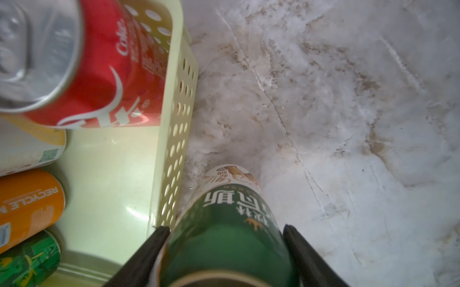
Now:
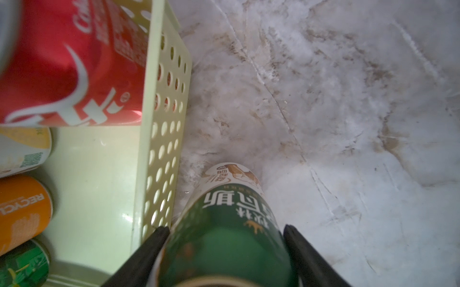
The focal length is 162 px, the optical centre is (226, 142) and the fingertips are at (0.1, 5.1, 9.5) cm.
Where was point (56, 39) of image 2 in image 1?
[104, 61]
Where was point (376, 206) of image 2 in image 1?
[363, 204]
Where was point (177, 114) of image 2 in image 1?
[185, 117]
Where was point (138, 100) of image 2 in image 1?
[154, 106]
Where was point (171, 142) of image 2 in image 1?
[179, 142]
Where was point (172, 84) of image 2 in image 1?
[183, 91]
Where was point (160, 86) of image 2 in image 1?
[175, 95]
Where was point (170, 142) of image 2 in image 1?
[179, 141]
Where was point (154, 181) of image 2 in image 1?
[166, 176]
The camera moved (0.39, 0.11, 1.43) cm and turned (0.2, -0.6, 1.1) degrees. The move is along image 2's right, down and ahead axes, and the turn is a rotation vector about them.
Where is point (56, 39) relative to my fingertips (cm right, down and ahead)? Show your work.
In image 1: (104, 61)
Lens distortion: small
With the camera's turn undone = (104, 61) rotated by (-0.2, 0.6, -1.1) degrees = (105, 65)
Parallax in x = 105 - 56 = 49 px
Pixels from centre = 105 - 226 = -121 px
Depth = (focal length * move right - pixels from centre * move ahead) / parallax = (162 * 0.39 - (-121) * 1.43) / 49 = (63.18 - (-173.03)) / 49 = 236.21 / 49 = 4.8 cm
Right of the camera: about -5.1 cm
Down from the camera: about -2.9 cm
From the fingertips = (right, down, depth) - fingertips = (-5.1, -2.9, 4.8) - (0.1, 5.1, 9.5) = (-5.2, -8.0, -4.7) cm
Between the fingers? no
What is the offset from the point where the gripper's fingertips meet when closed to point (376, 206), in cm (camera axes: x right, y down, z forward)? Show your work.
In image 1: (363, 204)
Lens distortion: small
With the camera's turn undone = (363, 204) rotated by (-0.2, 0.6, -1.1) degrees = (367, 203)
Parallax in x = 367 - 376 = -9 px, too small to triangulate
Depth: about 15.9 cm
Right of the camera: about 14.8 cm
Down from the camera: about 5.9 cm
From the fingertips = (right, down, depth) - fingertips = (14.8, 5.9, 15.9) - (0.1, 5.1, 9.5) = (14.7, 0.8, 6.4) cm
Between the fingers? no
